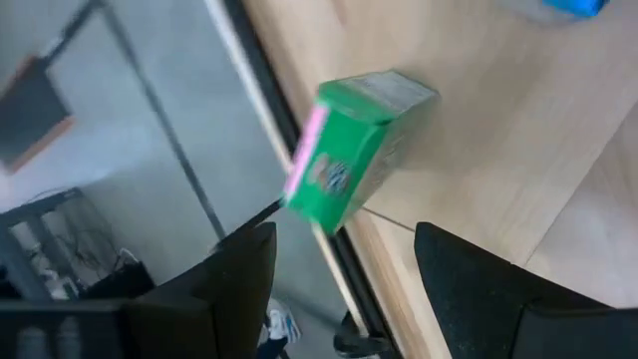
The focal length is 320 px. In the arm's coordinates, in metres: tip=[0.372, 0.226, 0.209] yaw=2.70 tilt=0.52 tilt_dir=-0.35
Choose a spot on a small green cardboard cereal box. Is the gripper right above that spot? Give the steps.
Small green cardboard cereal box: at (348, 150)
Going straight down, the gripper lands at: (445, 132)
Error right in the image ≈ -0.021 m
Error up in the image ≈ 0.017 m (as if seen from straight overhead; perspective puts the point's pixel below the landing spot)
Image right, in the arm's axes = (cos(yaw), sin(yaw)) = (cos(2.70), sin(2.70)) = (-0.904, 0.427)
Image up, in the arm's axes = (-sin(yaw), cos(yaw)) = (-0.427, -0.904)
Move = error right × image right + error up × image up = -0.021 × (-0.904, 0.427) + 0.017 × (-0.427, -0.904) = (0.012, -0.024) m
New position = tip + move = (0.372, 0.226) + (0.012, -0.024) = (0.384, 0.202) m
Length of the move = √(0.012² + (-0.024)²) = 0.027 m
Lined up (within 0.02 m)? 0.027 ≥ 0.02, so no
